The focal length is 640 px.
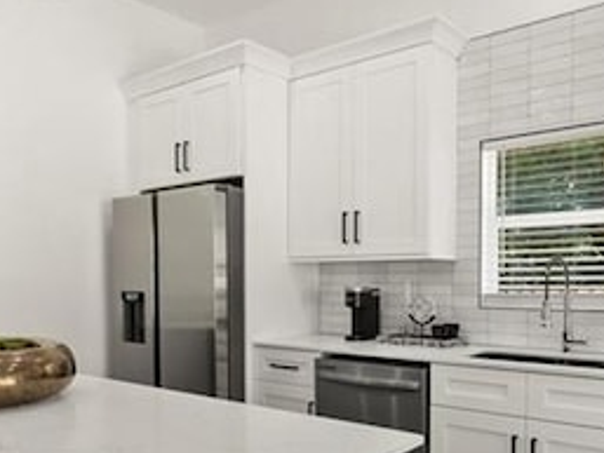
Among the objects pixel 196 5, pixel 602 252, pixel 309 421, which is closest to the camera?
pixel 309 421

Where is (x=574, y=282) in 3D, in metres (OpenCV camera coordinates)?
(1.28, 0.28, 3.10)

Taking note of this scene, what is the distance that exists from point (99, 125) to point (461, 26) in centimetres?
212

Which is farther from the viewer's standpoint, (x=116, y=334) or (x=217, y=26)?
(x=217, y=26)

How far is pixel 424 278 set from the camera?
3491 millimetres

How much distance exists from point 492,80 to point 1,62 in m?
2.54

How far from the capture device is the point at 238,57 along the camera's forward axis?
11.5ft

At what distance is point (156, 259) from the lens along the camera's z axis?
345 centimetres

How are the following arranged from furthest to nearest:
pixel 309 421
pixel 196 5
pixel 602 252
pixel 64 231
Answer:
1. pixel 196 5
2. pixel 64 231
3. pixel 602 252
4. pixel 309 421

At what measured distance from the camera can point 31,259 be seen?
3.42m

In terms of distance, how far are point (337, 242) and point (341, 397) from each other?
2.82ft

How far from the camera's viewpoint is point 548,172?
324 cm

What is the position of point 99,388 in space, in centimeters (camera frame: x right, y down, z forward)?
(-64, 51, 193)

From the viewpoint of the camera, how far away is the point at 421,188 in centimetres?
321

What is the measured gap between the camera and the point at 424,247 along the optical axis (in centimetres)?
318

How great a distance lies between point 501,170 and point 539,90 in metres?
0.41

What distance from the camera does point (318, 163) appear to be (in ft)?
11.7

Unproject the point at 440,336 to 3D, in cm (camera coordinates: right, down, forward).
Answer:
(69, 57, 325)

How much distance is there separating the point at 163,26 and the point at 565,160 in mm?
2662

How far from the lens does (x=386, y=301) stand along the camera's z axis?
362cm

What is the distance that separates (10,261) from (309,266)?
1698mm

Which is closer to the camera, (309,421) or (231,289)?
(309,421)
